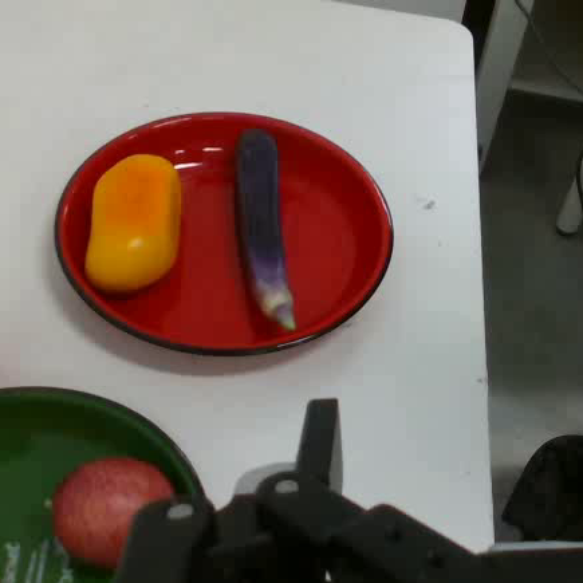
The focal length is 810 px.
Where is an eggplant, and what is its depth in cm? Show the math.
Pixel: (262, 223)
Opposite edges: (238, 233), (281, 229)
Span in pixels = sqrt((281 - 238)^2 + (233 - 229)^2) = 43 px
Physical span: about 3.3 cm
Distance = focal length * physical span / span in pixels = 810 * 3.3 / 43 = 62.2 cm
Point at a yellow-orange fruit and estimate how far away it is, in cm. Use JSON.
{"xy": [133, 223], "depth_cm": 56.8}
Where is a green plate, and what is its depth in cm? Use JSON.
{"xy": [36, 441], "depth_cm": 49.8}
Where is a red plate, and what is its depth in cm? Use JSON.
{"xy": [338, 228], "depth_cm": 65.2}
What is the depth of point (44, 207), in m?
0.63
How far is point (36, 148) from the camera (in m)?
0.67
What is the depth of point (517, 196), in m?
1.60
